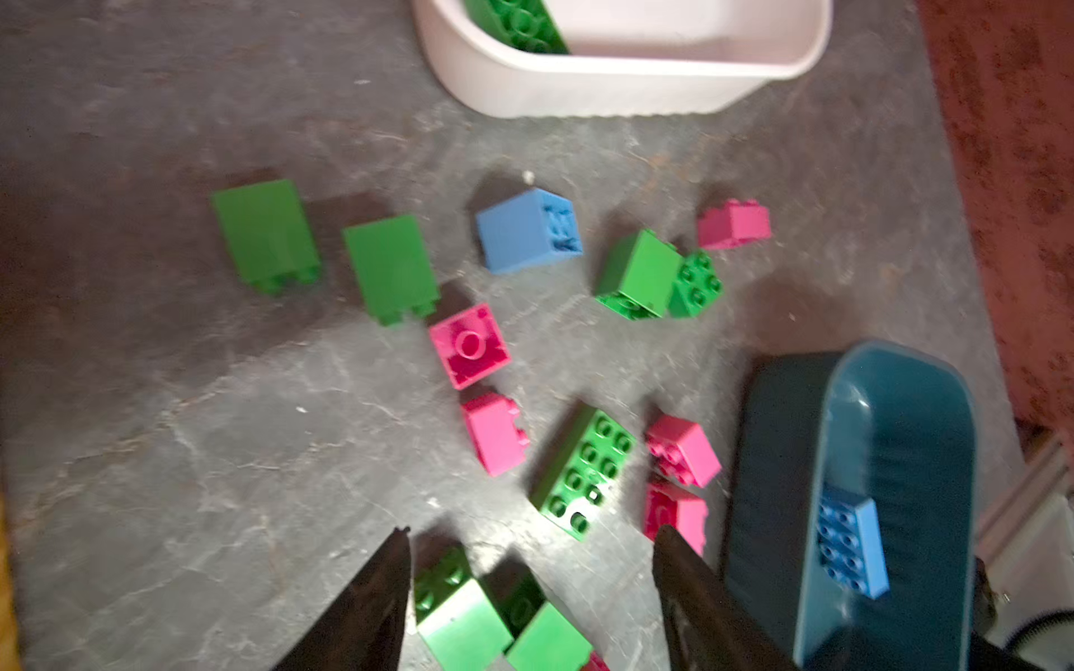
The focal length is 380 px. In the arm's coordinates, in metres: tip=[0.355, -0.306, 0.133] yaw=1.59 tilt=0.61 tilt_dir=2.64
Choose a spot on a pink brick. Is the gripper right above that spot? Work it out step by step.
Pink brick: at (467, 341)
Going straight down, the gripper lands at: (457, 444)
Offset right in the image ≈ 0.003 m
Offset up in the image ≈ 0.053 m
Image right, in the arm's axes = (cos(yaw), sin(yaw)) = (cos(1.59), sin(1.59)) = (-0.019, 1.000)
Image up, in the arm's axes = (-sin(yaw), cos(yaw)) = (-1.000, -0.019)
Move = offset right · image right + offset up · image up = 0.003 · (-0.019, 1.000) + 0.053 · (-1.000, -0.019) = (-0.053, 0.002) m
New position = tip + move = (0.355, -0.306) + (-0.053, 0.002) = (0.302, -0.304) m
Distance to move = √((-0.053)² + 0.002²) = 0.053 m
Lined up (within 0.02 m)? 0.053 ≥ 0.02, so no
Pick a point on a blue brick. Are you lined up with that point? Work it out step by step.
Blue brick: at (527, 229)
Going straight down, the gripper lands at: (457, 444)
Offset right in the image ≈ 0.030 m
Offset up in the image ≈ 0.105 m
Image right, in the arm's axes = (cos(yaw), sin(yaw)) = (cos(1.59), sin(1.59)) = (-0.019, 1.000)
Image up, in the arm's axes = (-sin(yaw), cos(yaw)) = (-1.000, -0.019)
Move = offset right · image right + offset up · image up = 0.030 · (-0.019, 1.000) + 0.105 · (-1.000, -0.019) = (-0.106, 0.028) m
New position = tip + move = (0.355, -0.306) + (-0.106, 0.028) = (0.249, -0.278) m
Distance to move = √((-0.106)² + 0.028²) = 0.110 m
Lined up (within 0.02 m)? 0.110 ≥ 0.02, so no
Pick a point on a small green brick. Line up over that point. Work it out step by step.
Small green brick: at (259, 211)
Going straight down, the gripper lands at: (457, 444)
Offset right in the image ≈ -0.091 m
Offset up in the image ≈ 0.107 m
Image right, in the arm's axes = (cos(yaw), sin(yaw)) = (cos(1.59), sin(1.59)) = (-0.019, 1.000)
Image up, in the arm's axes = (-sin(yaw), cos(yaw)) = (-1.000, -0.019)
Move = offset right · image right + offset up · image up = -0.091 · (-0.019, 1.000) + 0.107 · (-1.000, -0.019) = (-0.105, -0.093) m
New position = tip + move = (0.355, -0.306) + (-0.105, -0.093) = (0.250, -0.399) m
Distance to move = √((-0.105)² + (-0.093)²) = 0.140 m
Lined up to begin with (within 0.02 m)? 0.140 ≥ 0.02, so no
